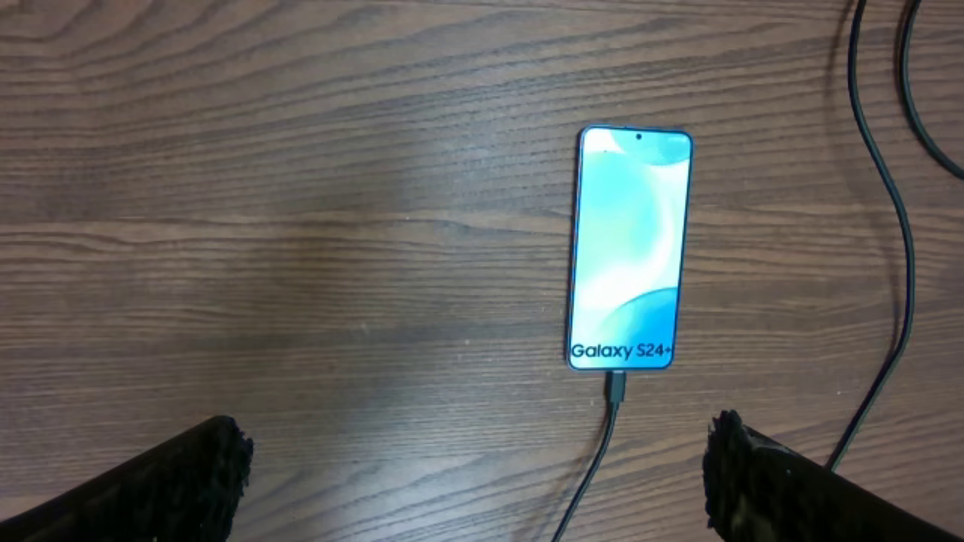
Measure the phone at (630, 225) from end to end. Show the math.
Actual size ≈ 15.6 cm
Edge pixels: (620, 369), (637, 129)
Size in the image = √((637 − 620)² + (369 − 129)²) = 241 px
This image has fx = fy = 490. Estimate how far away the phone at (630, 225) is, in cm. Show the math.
Distance from the camera = focal length × actual size ÷ size in the image = 490 × 15.6 ÷ 241 = 31.7 cm
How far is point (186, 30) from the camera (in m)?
0.267
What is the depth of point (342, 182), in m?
0.292
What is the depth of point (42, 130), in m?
0.264
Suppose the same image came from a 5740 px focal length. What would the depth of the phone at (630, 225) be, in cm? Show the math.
Distance from the camera = focal length × actual size ÷ size in the image = 5740 × 15.6 ÷ 241 = 371.6 cm
